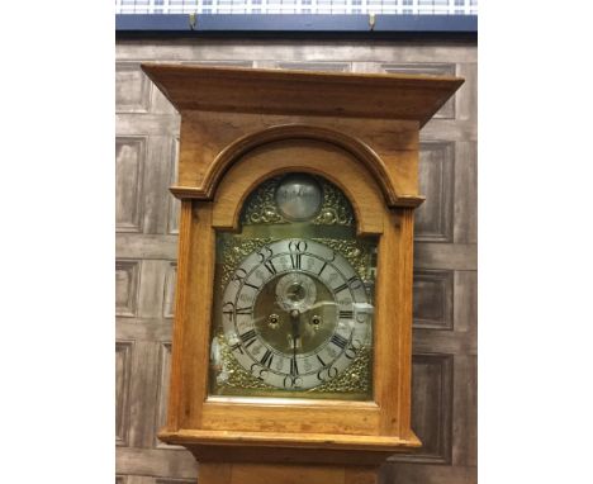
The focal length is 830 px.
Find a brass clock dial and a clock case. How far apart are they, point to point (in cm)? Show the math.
Brass clock dial: pixel (294, 295), depth ≈ 159.1 cm
Clock case: pixel (214, 197), depth ≈ 157.2 cm
Difference across the image ≈ 24.2 cm
Depth difference = 159.1 − 157.2 = 1.9 cm
Total distance = √(difference across the image² + depth difference²) = √(24.2² + 1.9²) = 24.3 cm
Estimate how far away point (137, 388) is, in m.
1.838
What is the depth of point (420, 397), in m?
1.820
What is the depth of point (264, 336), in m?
1.583
